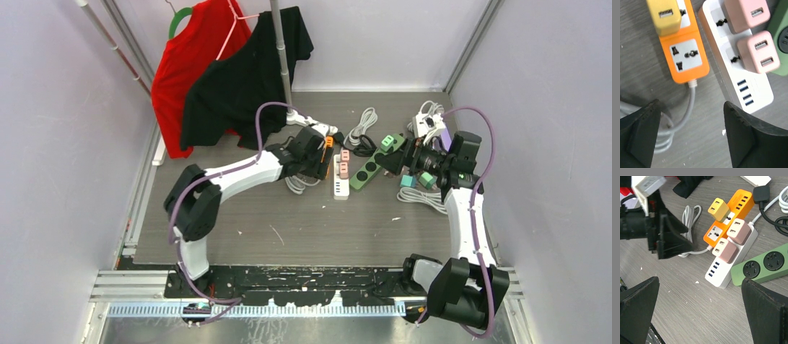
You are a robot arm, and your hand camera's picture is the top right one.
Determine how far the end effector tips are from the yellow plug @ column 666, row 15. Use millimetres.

83 mm

